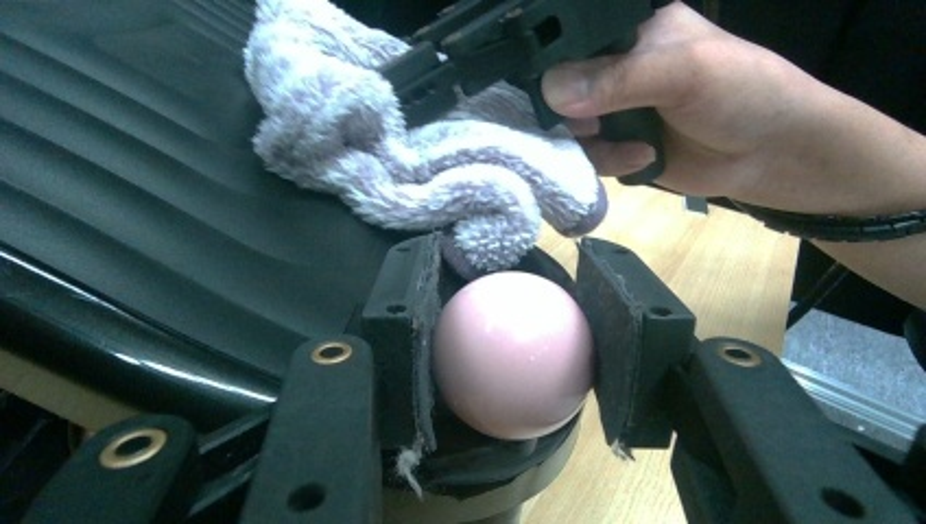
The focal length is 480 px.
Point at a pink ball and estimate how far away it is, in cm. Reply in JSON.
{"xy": [514, 356], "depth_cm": 8.3}
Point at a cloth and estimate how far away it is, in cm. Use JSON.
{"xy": [437, 164], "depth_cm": 16.3}
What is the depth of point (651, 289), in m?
0.08
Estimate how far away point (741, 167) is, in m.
0.21
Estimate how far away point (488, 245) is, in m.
0.16
